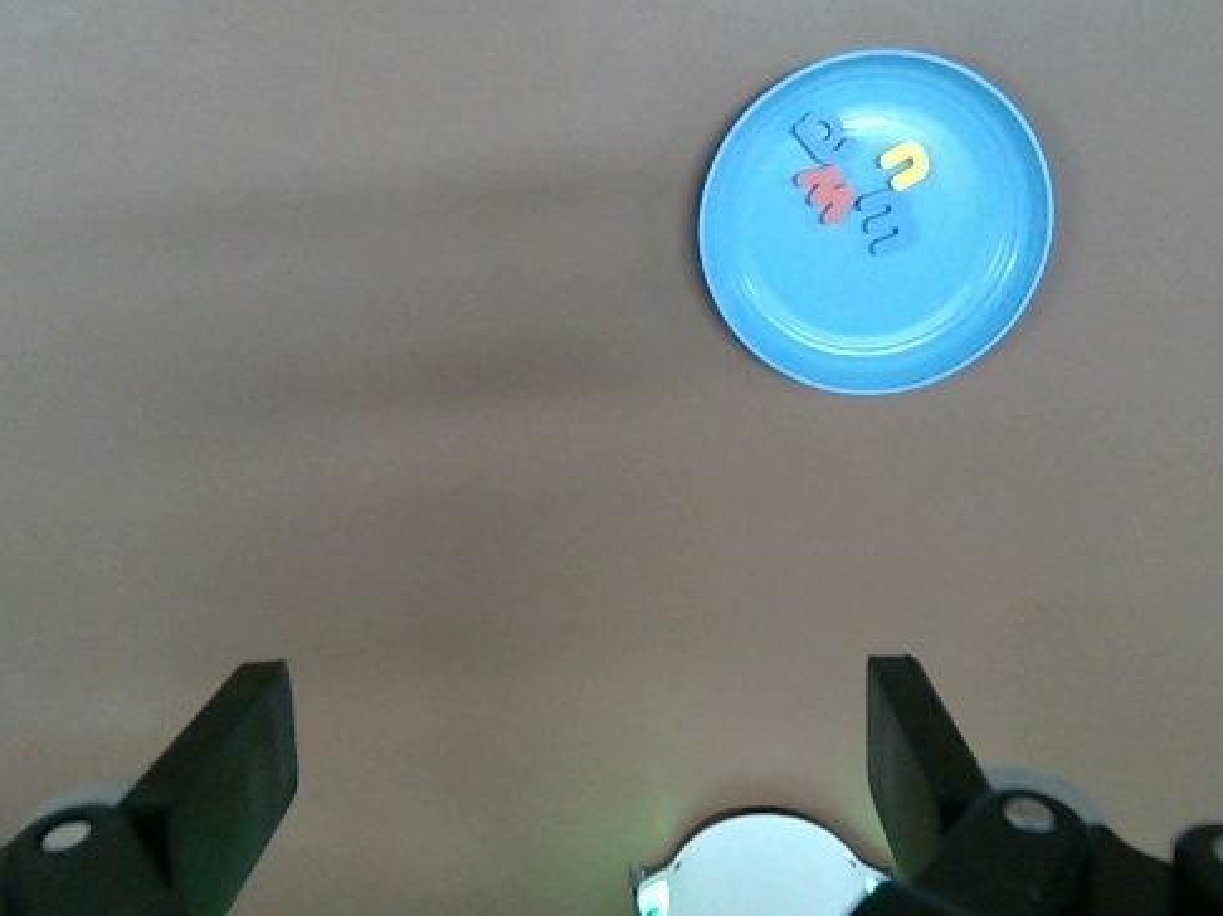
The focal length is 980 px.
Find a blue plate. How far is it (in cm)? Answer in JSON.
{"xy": [879, 202], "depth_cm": 55.8}
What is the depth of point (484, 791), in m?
0.703
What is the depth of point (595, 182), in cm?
57.2
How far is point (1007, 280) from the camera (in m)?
0.559
